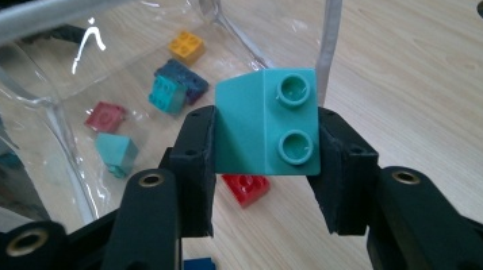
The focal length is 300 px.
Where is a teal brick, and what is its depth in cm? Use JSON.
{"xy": [117, 149], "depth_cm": 27.5}
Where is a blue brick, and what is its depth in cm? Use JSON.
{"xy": [175, 70], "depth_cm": 34.1}
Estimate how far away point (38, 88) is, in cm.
37.1
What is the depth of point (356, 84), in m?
0.32
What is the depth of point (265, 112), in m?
0.08
